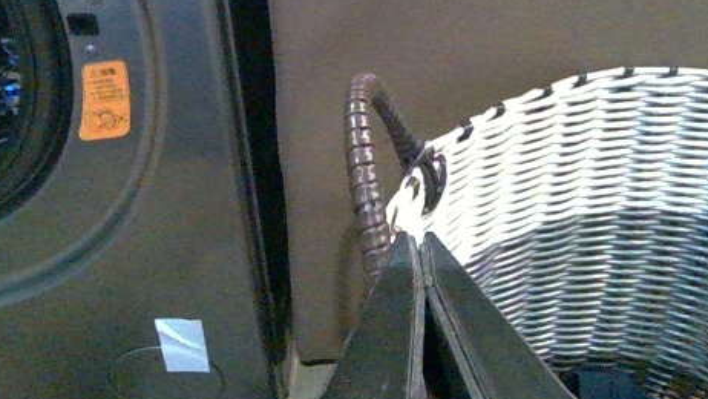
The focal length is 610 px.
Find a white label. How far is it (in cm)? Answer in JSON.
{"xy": [183, 336], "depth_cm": 54.8}
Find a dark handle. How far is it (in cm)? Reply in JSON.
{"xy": [367, 91], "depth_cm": 22.9}
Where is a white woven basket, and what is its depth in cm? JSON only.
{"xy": [645, 217], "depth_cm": 46.9}
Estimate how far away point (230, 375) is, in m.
0.58
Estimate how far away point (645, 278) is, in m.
0.49
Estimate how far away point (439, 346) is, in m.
0.08
